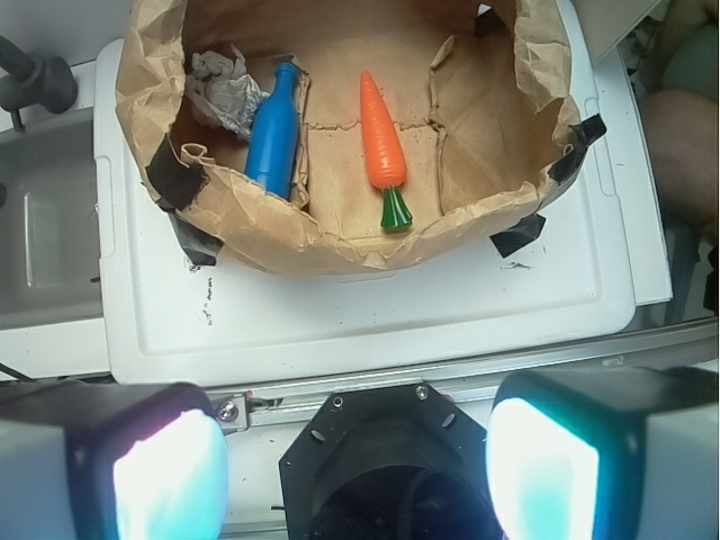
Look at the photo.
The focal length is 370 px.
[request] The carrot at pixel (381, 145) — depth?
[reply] About 27.9 cm.
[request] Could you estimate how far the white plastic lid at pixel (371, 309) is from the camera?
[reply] About 29.0 cm.
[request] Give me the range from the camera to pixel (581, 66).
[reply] About 29.3 cm.
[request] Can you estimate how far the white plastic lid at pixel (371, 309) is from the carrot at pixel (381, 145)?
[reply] About 12.5 cm.
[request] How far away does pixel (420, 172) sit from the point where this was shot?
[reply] About 29.6 cm.
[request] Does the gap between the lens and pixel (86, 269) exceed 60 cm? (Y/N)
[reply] N.
